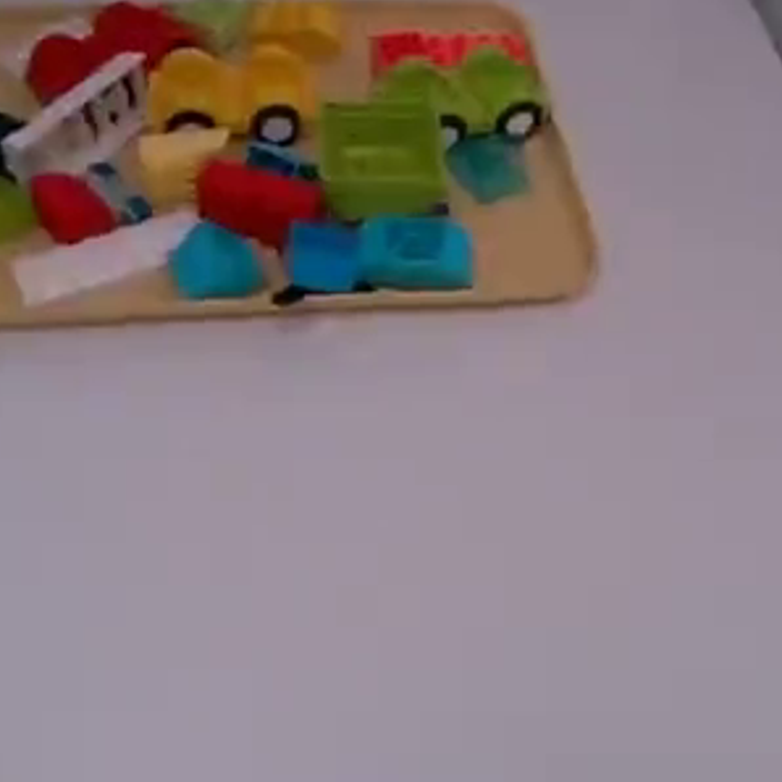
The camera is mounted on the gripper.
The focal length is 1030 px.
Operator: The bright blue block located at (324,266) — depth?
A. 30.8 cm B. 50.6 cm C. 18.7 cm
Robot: B. 50.6 cm
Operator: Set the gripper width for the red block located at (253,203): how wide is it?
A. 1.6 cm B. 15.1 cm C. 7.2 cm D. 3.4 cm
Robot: D. 3.4 cm
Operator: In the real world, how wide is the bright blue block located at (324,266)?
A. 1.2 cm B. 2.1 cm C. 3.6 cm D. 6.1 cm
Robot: C. 3.6 cm
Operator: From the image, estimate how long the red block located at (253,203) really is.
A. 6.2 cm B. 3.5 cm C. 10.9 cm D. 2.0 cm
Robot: A. 6.2 cm
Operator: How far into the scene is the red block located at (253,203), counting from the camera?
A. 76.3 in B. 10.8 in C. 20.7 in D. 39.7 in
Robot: C. 20.7 in
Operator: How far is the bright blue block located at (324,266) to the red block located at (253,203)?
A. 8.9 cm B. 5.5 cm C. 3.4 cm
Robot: B. 5.5 cm
